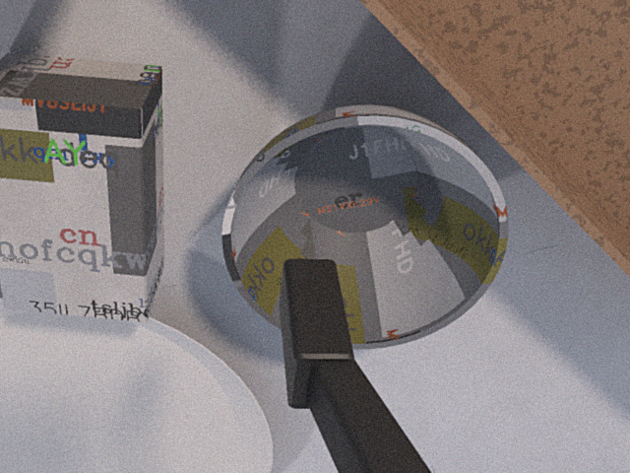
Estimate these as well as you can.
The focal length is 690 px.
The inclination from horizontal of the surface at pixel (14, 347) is 0°.
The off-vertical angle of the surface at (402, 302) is 21°.
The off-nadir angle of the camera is 34°.
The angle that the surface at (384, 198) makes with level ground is 0°.
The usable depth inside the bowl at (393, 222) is 4 cm.
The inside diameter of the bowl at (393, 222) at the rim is 9 cm.
